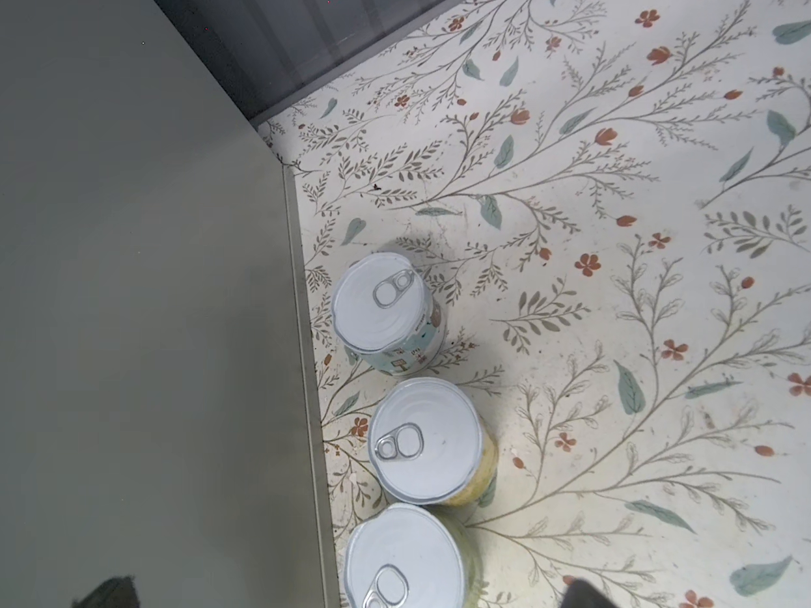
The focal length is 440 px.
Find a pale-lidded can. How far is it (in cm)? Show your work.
Location: (389, 322)
Opposite edges: (348, 269), (427, 364)
Apparent size = √((427 − 348)² + (364 − 269)²) = 124 px
Physical size ≈ 9.3 cm
Depth = focal length × physical size ÷ apparent size = 440 × 9.3 ÷ 124 = 33.0 cm
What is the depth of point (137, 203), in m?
0.25
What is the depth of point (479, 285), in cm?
35.8
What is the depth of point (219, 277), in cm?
31.3
